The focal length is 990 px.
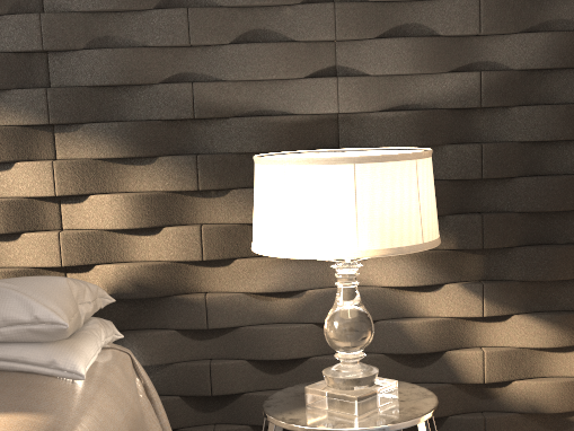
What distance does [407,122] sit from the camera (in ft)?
9.12

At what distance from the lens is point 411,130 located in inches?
109

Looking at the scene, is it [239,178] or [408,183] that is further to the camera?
[239,178]

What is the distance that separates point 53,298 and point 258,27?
3.08 ft

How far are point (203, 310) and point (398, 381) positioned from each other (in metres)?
0.60

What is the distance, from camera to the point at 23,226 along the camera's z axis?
2838 mm

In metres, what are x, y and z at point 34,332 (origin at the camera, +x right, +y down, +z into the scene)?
(-0.61, 0.28, 2.40)

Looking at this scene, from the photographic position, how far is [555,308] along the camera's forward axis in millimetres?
2873

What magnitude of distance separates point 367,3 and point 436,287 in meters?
0.82

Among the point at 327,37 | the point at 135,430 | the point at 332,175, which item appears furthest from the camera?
the point at 327,37

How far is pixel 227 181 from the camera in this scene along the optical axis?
2815 mm

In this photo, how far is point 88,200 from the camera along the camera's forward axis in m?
2.84

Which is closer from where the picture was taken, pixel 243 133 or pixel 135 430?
pixel 135 430

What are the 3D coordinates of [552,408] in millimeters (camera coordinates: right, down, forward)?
(780, 569, 2863)

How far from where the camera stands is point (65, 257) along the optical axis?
2.83m

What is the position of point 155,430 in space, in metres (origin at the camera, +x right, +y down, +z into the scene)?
(-0.36, 0.59, 2.70)

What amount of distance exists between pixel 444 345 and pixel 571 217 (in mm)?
519

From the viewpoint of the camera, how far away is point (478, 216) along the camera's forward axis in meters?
2.81

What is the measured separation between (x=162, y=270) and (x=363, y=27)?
0.88 m

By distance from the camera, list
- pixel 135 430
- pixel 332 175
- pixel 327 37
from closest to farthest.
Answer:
pixel 332 175 < pixel 135 430 < pixel 327 37

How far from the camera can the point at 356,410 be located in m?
2.37

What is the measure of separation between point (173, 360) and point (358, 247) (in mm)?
894
